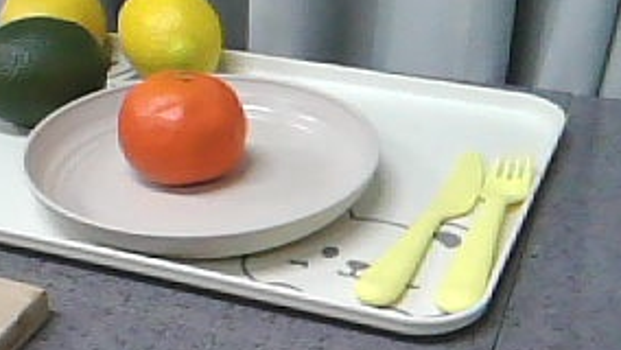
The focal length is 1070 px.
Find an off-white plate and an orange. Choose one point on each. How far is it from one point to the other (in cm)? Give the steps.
Off-white plate: pixel (311, 149), depth: about 64.8 cm
Orange: pixel (180, 121), depth: about 57.2 cm
Gap in the image plane: about 7.4 cm
Depth gap = 64.8 - 57.2 = 7.6 cm
Total distance = sqrt(gap in the image plane^2 + depth gap^2) = sqrt(7.4^2 + 7.6^2) = 10.6 cm
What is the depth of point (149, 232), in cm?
51.8
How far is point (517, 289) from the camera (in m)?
0.531
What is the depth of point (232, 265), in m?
0.545
